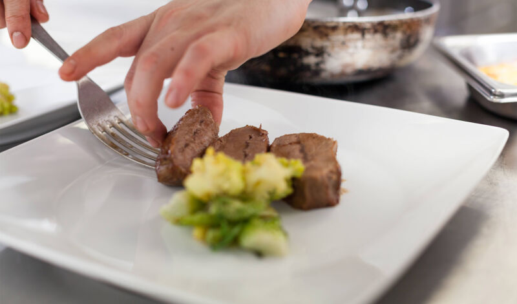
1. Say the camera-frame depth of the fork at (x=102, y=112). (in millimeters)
around 464 mm
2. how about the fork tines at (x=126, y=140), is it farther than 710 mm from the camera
no
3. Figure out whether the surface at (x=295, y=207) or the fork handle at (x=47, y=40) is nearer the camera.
the surface at (x=295, y=207)
